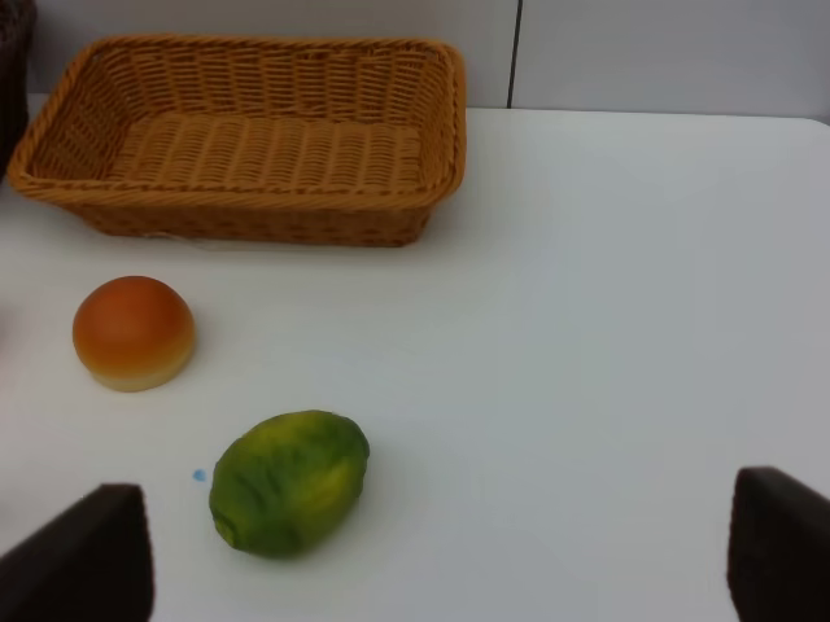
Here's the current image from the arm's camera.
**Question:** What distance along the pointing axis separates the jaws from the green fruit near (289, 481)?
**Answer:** 20.6cm

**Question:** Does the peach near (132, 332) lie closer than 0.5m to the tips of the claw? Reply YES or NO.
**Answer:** YES

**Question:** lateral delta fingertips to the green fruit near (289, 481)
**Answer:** 6.1cm left

